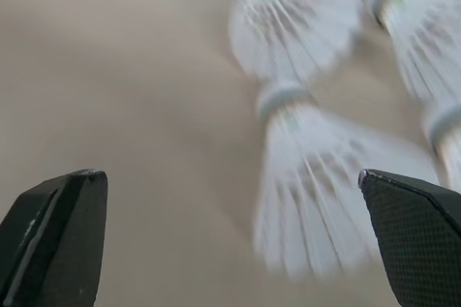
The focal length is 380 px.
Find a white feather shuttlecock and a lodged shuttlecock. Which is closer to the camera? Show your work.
White feather shuttlecock: at (314, 230), depth ≈ 14.6 cm
Lodged shuttlecock: at (296, 12), depth ≈ 20.3 cm
Compare the depths: 14.6 < 20.3
Closer: white feather shuttlecock
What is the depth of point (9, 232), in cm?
6.3
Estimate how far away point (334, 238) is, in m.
0.14
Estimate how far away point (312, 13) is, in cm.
20.0
